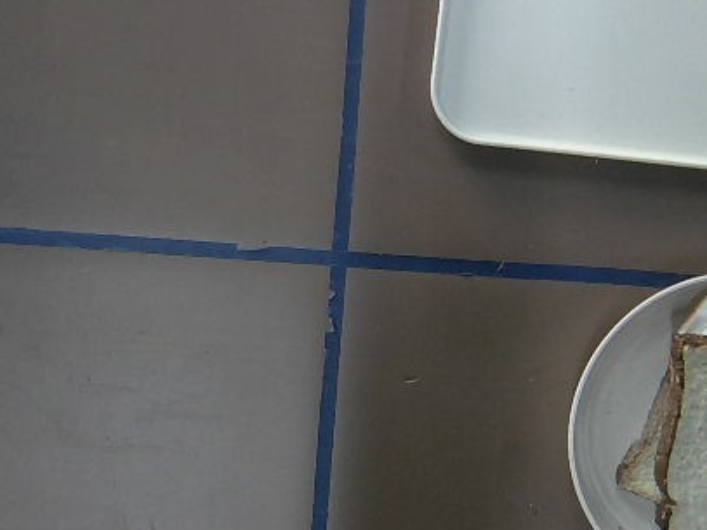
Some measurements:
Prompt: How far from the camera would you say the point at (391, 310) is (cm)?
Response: 50.6 cm from the camera.

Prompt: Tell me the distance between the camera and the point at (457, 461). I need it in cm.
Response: 50.8 cm, roughly.

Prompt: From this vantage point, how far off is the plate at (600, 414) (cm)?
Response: It's 50.5 cm away.

